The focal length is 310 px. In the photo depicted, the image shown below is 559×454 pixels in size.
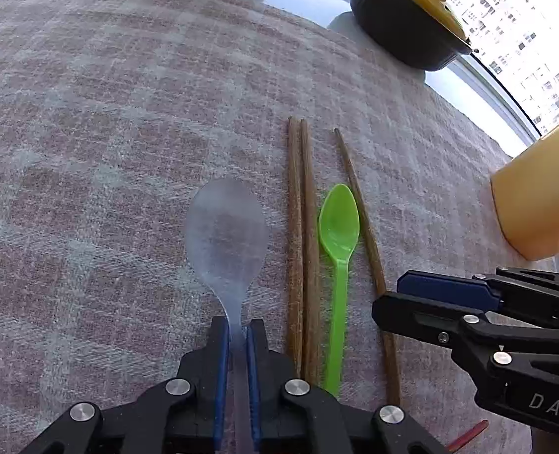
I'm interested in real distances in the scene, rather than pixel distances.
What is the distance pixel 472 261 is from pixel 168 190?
23.4 cm

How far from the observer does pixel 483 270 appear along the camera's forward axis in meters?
0.23

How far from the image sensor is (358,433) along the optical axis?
0.06 meters

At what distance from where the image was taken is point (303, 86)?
20.1 centimetres

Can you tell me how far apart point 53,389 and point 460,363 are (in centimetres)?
15.8

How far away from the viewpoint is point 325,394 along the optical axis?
0.07 meters

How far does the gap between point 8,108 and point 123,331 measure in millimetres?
140

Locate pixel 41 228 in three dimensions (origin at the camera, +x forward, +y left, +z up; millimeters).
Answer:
(103, 101, 1)

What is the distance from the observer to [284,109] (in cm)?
18.3

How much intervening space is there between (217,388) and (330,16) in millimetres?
360

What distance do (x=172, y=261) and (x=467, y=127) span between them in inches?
14.60

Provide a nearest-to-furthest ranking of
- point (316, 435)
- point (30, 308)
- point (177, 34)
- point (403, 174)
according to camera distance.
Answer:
point (316, 435) < point (30, 308) < point (177, 34) < point (403, 174)

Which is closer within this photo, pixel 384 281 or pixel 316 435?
pixel 316 435

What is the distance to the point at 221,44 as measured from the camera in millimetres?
187

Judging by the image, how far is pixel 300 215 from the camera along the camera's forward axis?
15.5 centimetres

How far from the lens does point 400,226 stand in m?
0.19

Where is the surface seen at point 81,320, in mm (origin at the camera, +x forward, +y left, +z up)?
(98, 77, -36)

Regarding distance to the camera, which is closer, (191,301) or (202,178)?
(191,301)

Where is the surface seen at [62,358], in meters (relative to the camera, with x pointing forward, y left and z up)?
(0.089, 0.083, -0.051)

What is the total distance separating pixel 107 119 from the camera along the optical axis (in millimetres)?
133

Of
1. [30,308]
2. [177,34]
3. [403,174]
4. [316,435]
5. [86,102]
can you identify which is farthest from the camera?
[403,174]

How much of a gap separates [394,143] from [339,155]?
0.07m

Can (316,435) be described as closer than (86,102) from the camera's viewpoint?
Yes
